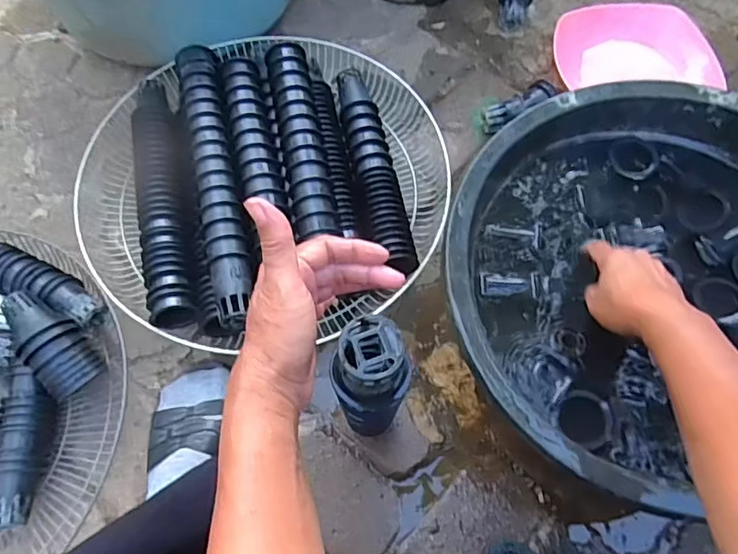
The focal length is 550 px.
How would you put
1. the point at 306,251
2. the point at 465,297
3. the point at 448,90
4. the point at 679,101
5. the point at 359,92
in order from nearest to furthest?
the point at 306,251
the point at 465,297
the point at 679,101
the point at 359,92
the point at 448,90

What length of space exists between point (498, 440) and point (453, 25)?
0.625 m

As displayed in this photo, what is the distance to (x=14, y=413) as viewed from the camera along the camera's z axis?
567 mm

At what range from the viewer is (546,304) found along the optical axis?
534mm

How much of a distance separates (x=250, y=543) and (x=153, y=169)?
49.0 cm

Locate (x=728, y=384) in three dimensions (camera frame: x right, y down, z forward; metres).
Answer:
(0.217, 0.065, 0.335)

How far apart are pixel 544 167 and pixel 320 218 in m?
0.246

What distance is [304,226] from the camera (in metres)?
0.594

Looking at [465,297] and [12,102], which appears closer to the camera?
[465,297]

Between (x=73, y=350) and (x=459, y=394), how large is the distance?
418mm

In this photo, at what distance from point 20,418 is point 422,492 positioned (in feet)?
1.385

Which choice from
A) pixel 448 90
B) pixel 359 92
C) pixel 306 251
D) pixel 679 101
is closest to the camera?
pixel 306 251

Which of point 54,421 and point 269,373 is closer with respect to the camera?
point 269,373

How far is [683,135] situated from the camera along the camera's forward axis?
2.004 feet

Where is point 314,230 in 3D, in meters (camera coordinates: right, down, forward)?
(-0.058, -0.050, 0.594)

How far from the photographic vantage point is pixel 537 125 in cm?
56.7

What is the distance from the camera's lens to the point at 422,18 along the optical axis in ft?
2.857

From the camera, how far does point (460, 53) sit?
84.2 cm

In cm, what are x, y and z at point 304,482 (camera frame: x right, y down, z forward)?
(-3.5, 11.1, 29.8)

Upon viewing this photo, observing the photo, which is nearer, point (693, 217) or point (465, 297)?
point (465, 297)

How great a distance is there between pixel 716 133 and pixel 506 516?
1.529 ft

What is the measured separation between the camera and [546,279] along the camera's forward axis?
0.544m

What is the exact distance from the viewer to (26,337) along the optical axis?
0.549 metres
